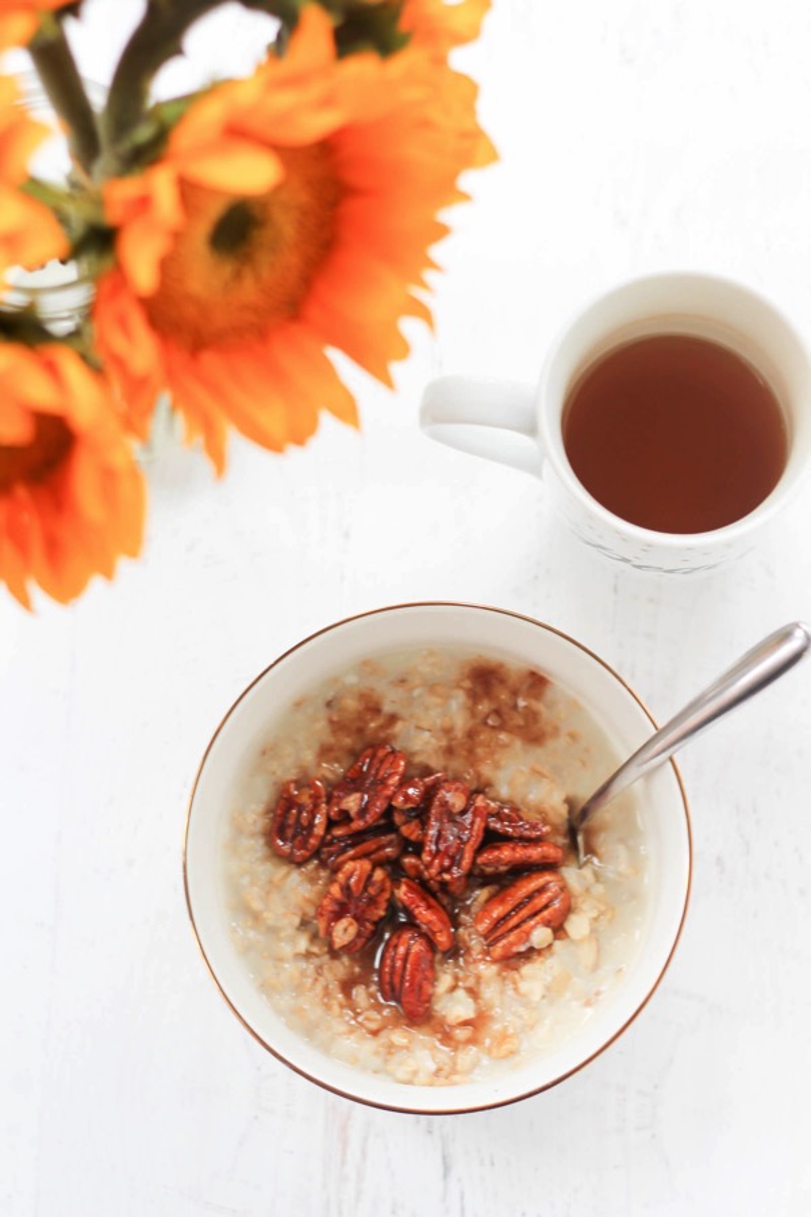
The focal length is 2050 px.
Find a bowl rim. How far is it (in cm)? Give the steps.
Position in the image: (211, 966)
Endpoints: (402, 605), (450, 1112)
Size in the image = √((450 − 402)² + (1112 − 605)²) = 509 px
True size ≈ 14.8 cm
Distance = focal length × true size ÷ size in the image = 2050 × 14.8 ÷ 509 = 59.6 cm
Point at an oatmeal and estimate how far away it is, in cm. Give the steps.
Position in the image: (433, 870)
Endpoints: (404, 655), (457, 1081)
Size in the image = √((457 − 404)² + (1081 − 655)²) = 429 px
True size ≈ 13.1 cm
Distance = focal length × true size ÷ size in the image = 2050 × 13.1 ÷ 429 = 62.6 cm
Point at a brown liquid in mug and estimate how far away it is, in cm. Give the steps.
Position in the image: (676, 434)
Endpoints: (565, 407), (784, 461)
Size in the image = √((784 − 565)² + (461 − 407)²) = 226 px
True size ≈ 6.7 cm
Distance = focal length × true size ÷ size in the image = 2050 × 6.7 ÷ 226 = 60.8 cm
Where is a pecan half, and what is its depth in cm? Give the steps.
Position in the image: (453, 833)
Endpoints: (445, 883), (461, 782)
Size in the image = √((461 − 445)² + (883 − 782)²) = 102 px
True size ≈ 3.1 cm
Distance = focal length × true size ÷ size in the image = 2050 × 3.1 ÷ 102 = 62.3 cm
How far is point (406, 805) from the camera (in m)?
0.628
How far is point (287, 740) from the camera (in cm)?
63.5
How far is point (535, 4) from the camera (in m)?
0.661
